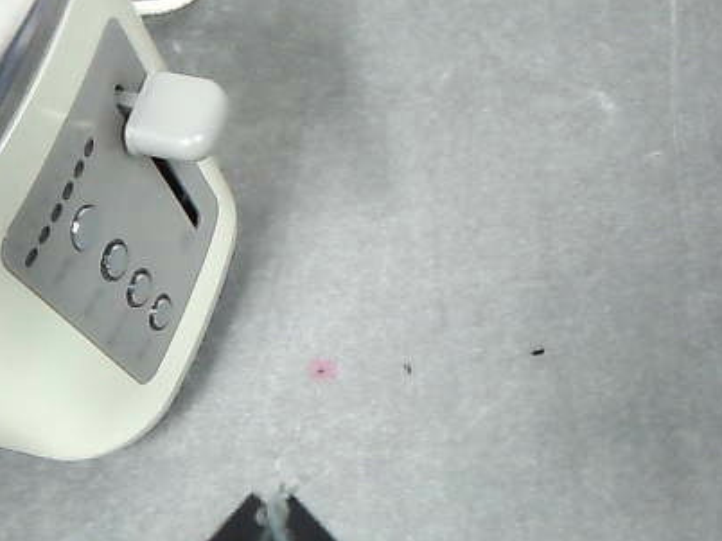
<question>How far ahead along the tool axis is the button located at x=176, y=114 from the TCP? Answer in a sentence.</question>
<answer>The along-axis distance from the fingertips to the button located at x=176, y=114 works out to 0.139 meters.</answer>
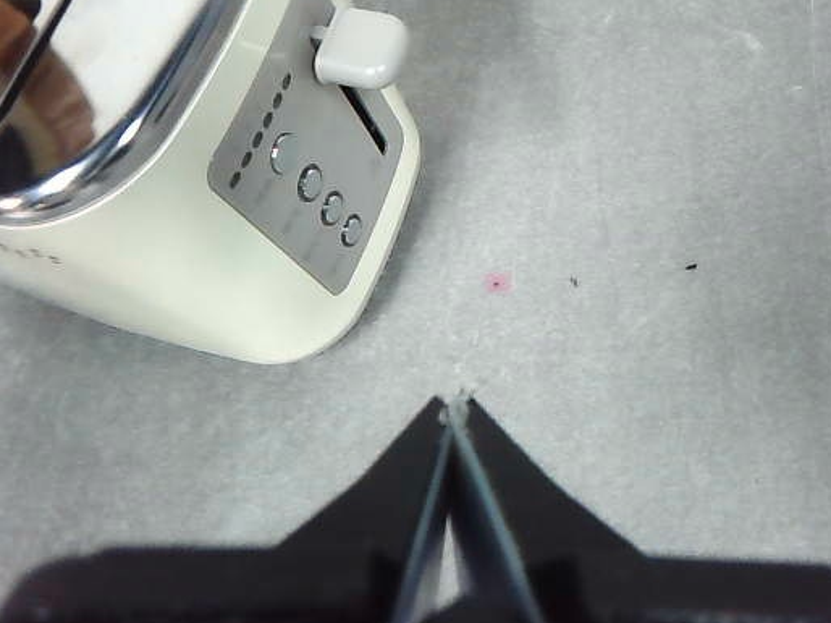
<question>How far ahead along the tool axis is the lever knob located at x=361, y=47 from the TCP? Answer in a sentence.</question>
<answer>The along-axis distance from the fingertips to the lever knob located at x=361, y=47 works out to 0.137 meters.</answer>
